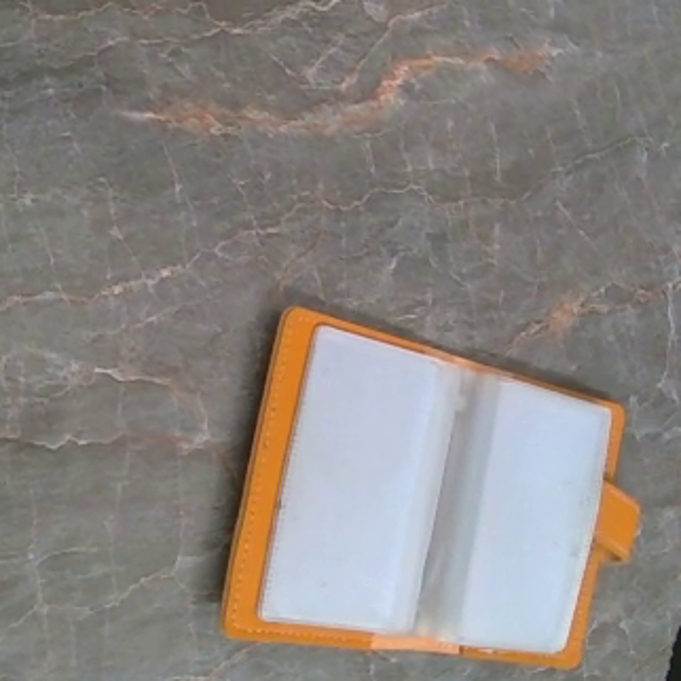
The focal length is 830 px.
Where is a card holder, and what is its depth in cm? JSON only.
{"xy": [430, 506], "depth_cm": 28.8}
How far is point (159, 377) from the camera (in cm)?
25.7
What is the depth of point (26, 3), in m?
0.242
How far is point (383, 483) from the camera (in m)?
0.279
